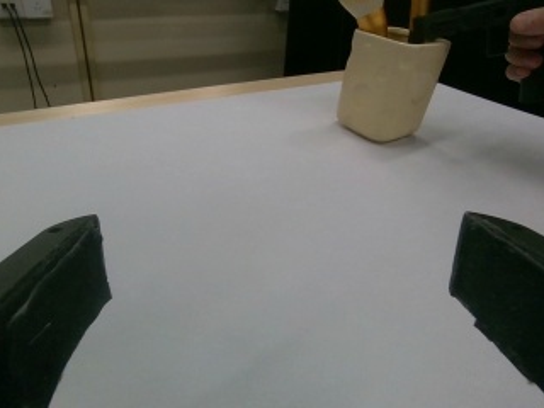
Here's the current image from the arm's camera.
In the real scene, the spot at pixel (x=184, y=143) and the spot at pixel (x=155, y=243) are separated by 15.5 cm, point to point.
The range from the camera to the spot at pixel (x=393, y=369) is 19.9 cm.
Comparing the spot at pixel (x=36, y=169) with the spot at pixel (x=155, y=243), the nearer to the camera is the spot at pixel (x=155, y=243).
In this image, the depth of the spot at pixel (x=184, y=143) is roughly 37.7 cm.
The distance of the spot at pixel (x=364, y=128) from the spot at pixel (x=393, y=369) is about 29.2 cm.
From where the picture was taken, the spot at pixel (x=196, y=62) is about 160.4 cm away.
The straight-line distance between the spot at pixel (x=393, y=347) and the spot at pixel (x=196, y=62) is 161.5 cm.
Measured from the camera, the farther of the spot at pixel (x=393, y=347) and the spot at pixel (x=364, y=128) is the spot at pixel (x=364, y=128).
